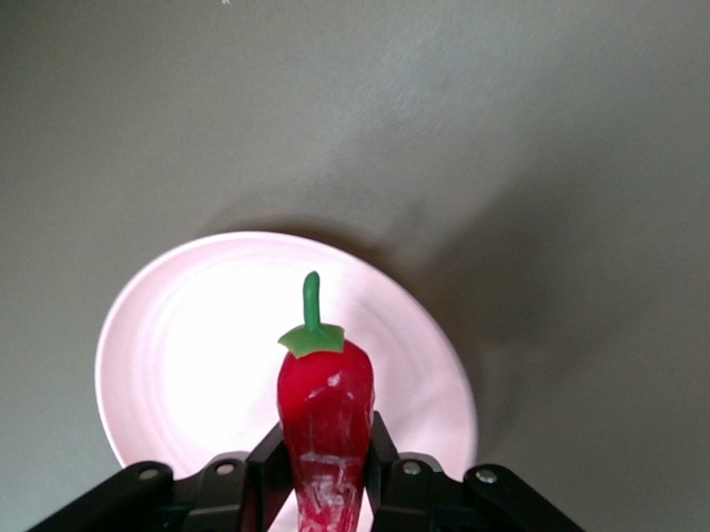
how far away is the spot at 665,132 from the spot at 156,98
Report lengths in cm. 22.6 cm.
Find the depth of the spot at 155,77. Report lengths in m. 0.203 m.
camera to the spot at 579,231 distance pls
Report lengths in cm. 19.0 cm.
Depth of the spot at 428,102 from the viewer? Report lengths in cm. 18.6 cm.
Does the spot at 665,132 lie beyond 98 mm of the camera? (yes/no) Yes.
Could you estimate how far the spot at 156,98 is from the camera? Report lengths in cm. 20.5 cm.
